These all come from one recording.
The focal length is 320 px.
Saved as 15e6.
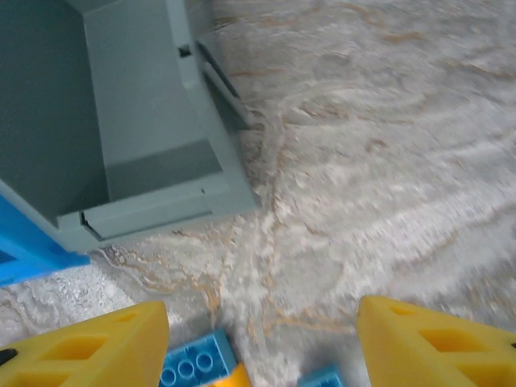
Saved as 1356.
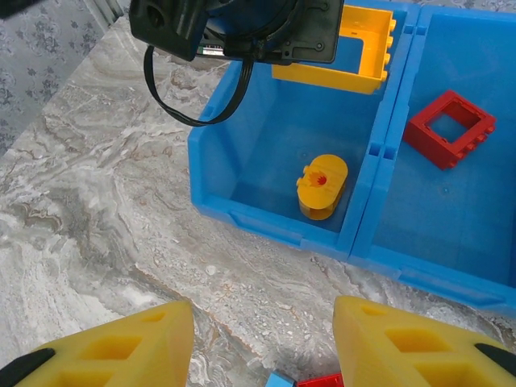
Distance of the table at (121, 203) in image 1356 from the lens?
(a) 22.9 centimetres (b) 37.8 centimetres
(b)
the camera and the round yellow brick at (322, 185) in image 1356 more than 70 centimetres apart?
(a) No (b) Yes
(a)
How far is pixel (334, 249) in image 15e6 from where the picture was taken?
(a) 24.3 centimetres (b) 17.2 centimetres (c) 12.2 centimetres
(a)
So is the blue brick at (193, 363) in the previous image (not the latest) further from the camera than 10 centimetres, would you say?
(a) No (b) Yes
(b)
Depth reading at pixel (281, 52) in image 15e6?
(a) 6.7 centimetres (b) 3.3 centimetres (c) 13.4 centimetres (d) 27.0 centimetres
(d)
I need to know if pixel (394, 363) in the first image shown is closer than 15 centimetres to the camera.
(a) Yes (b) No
(a)
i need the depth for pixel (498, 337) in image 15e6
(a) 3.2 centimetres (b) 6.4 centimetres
(b)
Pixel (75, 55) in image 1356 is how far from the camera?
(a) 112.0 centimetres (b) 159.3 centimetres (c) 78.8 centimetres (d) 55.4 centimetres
(d)
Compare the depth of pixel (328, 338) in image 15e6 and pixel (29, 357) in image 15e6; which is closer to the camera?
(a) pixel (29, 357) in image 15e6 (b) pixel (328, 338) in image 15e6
(a)
